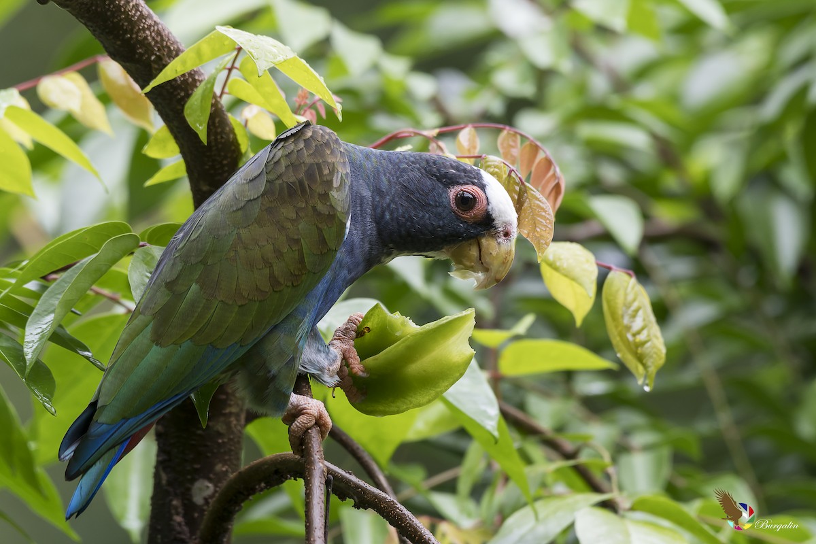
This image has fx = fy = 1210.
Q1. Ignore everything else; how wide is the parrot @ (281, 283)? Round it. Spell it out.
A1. Ten centimetres.

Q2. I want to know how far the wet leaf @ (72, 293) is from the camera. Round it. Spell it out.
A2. Forty-seven centimetres.

